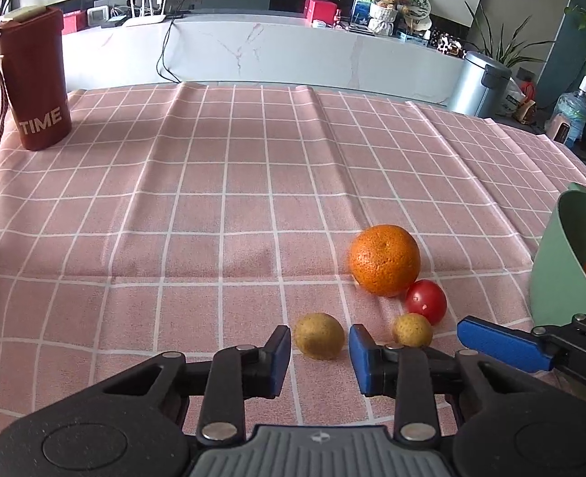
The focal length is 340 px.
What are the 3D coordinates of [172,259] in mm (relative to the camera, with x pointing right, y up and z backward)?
(-81, -14, -216)

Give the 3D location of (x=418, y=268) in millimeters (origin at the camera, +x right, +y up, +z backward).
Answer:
(79, -19, -202)

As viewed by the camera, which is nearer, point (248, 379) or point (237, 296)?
point (248, 379)

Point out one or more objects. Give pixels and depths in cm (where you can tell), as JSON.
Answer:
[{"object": "pink checked tablecloth", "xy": [228, 185], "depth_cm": 27.9}, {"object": "dark red tumbler", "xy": [37, 86]}]

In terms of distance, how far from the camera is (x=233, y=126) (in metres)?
0.353

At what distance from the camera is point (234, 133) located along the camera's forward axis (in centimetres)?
34.2

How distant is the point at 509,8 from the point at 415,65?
896 millimetres

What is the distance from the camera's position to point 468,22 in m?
1.514

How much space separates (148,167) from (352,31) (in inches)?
58.96

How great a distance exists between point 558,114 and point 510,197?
210.5 centimetres

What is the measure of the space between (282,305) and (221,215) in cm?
8.9

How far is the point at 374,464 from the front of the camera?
1.86 inches

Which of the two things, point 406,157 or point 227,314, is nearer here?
point 227,314

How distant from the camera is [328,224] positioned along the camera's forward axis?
10.11 inches

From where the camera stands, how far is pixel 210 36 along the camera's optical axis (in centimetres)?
129.7

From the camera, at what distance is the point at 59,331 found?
165mm

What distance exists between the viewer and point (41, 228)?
21.8 cm

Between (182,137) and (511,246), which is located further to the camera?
(182,137)
